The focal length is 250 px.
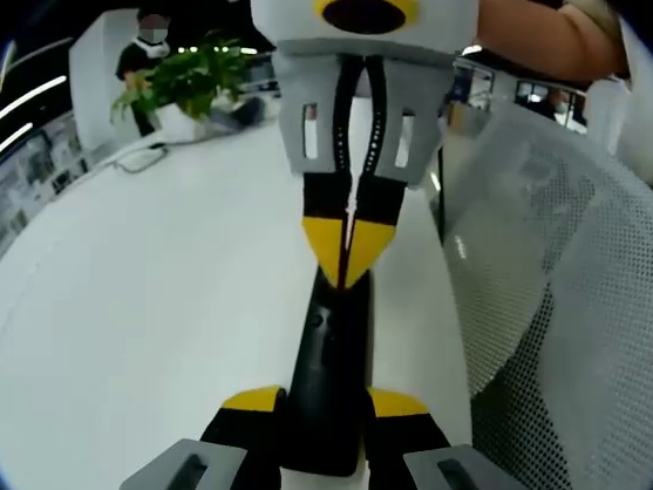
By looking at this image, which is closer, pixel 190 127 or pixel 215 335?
pixel 215 335

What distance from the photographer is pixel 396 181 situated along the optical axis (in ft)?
0.38

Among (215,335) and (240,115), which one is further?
(240,115)

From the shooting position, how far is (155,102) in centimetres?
42.8

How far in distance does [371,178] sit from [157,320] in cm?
18.1

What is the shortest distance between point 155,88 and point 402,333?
2.304 feet

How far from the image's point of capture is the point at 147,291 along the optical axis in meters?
0.18

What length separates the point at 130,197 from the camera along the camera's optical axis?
0.33 meters

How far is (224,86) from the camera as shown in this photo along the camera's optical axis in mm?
519

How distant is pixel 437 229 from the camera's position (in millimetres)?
250

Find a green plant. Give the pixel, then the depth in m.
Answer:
[179, 80], 0.424 m

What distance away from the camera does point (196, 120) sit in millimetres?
539

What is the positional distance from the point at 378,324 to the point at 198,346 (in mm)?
123

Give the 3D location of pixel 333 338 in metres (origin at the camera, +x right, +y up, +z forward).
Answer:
(0.004, -0.053, 0.134)

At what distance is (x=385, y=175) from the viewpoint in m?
0.11

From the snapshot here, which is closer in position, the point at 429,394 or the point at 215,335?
the point at 429,394

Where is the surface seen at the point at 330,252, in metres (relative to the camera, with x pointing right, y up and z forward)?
(0.002, -0.004, 0.137)

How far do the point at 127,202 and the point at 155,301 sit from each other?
283 millimetres
